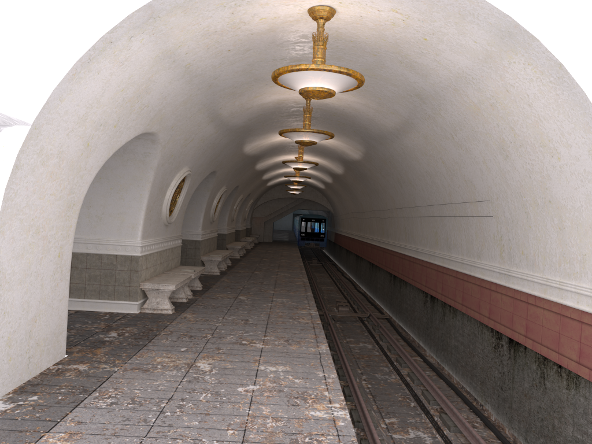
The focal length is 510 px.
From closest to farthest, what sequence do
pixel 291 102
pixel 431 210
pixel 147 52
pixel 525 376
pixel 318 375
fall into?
pixel 147 52, pixel 318 375, pixel 525 376, pixel 291 102, pixel 431 210

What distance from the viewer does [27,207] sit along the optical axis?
4767 millimetres

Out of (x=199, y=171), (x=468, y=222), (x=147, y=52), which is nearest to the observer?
(x=147, y=52)

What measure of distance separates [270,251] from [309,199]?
8321 millimetres

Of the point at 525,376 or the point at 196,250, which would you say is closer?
the point at 525,376

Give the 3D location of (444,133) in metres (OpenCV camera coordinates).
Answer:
(2.26, -1.35, 7.83)

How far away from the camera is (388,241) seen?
1560cm

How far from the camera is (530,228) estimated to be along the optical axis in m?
6.42

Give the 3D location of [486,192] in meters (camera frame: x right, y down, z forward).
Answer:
(2.79, -0.44, 7.51)

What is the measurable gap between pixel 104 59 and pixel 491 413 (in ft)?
22.8

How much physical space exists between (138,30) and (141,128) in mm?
2167

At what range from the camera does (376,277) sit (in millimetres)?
18192

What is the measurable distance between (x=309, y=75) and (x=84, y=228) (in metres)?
5.32

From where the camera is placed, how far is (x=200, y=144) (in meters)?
9.92

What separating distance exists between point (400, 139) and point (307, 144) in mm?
1994

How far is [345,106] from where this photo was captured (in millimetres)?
9733

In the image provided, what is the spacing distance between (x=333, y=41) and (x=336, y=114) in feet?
13.9

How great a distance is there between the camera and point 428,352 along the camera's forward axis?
1093 centimetres

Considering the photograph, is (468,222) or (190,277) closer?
(468,222)

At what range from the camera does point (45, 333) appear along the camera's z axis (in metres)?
5.41

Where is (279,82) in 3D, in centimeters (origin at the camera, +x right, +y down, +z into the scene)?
(-18, -153, 565)

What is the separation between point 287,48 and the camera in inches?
265

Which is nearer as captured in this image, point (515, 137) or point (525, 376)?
point (515, 137)
